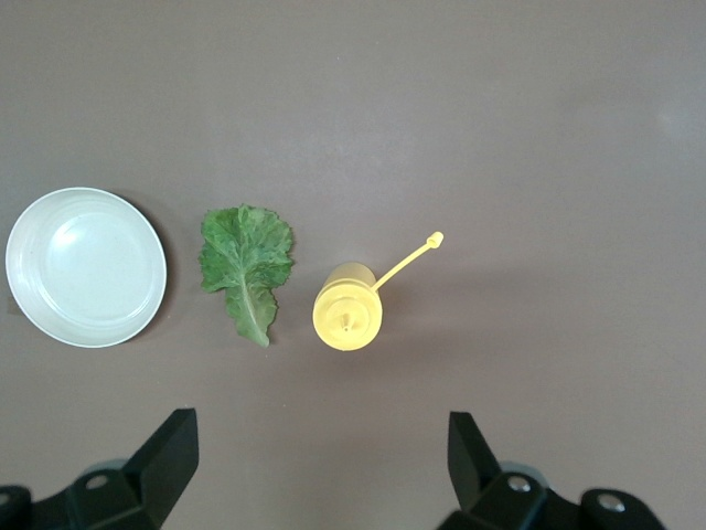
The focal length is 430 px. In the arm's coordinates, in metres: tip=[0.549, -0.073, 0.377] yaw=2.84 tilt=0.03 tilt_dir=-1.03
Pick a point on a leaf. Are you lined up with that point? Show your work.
Leaf: pixel (246, 262)
Where the gripper would land: (347, 313)
Offset right in the picture ≈ -0.128 m
Offset up in the picture ≈ 0.034 m
Picture right, in the arm's axes = (cos(yaw), sin(yaw)) = (cos(2.84), sin(2.84)) = (-0.955, 0.297)
Picture up, in the arm's axes = (-sin(yaw), cos(yaw)) = (-0.297, -0.955)
Move = offset right × picture right + offset up × picture up = -0.128 × (-0.955, 0.297) + 0.034 × (-0.297, -0.955) = (0.112, -0.070) m
New position = tip + move = (0.549, -0.073) + (0.112, -0.070) = (0.661, -0.143) m
Distance to move = √(0.112² + (-0.070)²) = 0.132 m
Lined up (within 0.02 m)? 0.132 ≥ 0.02, so no
